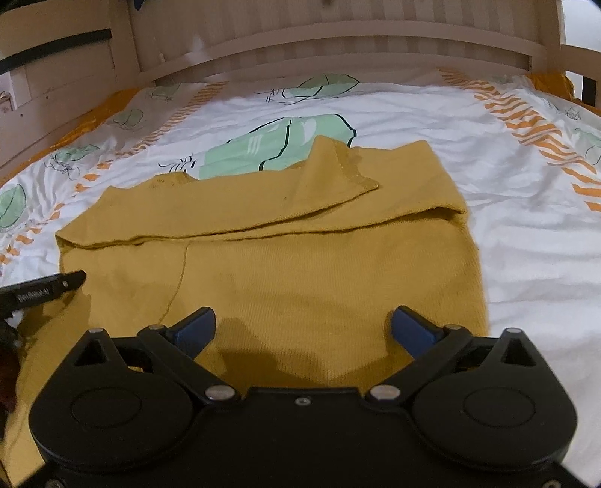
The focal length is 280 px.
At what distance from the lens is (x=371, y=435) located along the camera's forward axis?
0.142 ft

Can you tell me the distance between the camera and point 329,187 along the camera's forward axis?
0.22 metres

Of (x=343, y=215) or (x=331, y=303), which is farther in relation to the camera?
(x=343, y=215)

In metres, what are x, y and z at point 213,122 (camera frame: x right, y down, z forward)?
(-0.212, -0.287, 0.584)

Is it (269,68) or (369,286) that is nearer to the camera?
(369,286)

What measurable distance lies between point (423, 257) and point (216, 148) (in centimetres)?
35.2

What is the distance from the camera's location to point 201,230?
0.20 metres

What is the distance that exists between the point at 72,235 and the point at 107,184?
0.18 m

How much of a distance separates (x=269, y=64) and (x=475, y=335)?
1.11m

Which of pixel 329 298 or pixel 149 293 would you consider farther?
pixel 149 293

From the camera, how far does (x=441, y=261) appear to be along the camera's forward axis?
0.14m

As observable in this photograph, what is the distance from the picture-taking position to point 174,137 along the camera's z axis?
0.55m

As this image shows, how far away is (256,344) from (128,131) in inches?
31.66

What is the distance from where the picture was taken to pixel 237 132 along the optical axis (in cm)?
43.9

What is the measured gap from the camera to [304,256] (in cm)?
16.5

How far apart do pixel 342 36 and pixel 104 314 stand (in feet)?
3.57

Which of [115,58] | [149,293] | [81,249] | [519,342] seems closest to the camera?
[519,342]

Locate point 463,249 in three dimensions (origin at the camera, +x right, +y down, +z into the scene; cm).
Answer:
(9.2, 0.2, 14.3)

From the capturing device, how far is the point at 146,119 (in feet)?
2.32

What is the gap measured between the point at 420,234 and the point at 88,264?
27.7cm

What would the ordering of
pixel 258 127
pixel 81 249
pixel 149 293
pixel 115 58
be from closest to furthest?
pixel 149 293 < pixel 81 249 < pixel 258 127 < pixel 115 58

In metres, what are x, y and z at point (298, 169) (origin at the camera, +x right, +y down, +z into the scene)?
(-0.006, -0.074, 0.265)

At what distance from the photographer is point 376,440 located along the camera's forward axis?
1.65 inches
